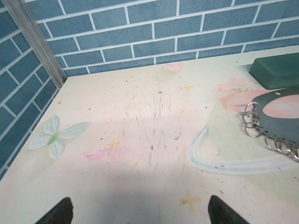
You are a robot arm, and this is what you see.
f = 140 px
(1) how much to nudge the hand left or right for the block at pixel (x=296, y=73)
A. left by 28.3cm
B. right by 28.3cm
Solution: B
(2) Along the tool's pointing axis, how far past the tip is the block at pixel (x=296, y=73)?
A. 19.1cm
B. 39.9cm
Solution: A
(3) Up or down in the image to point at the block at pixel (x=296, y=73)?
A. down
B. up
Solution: B
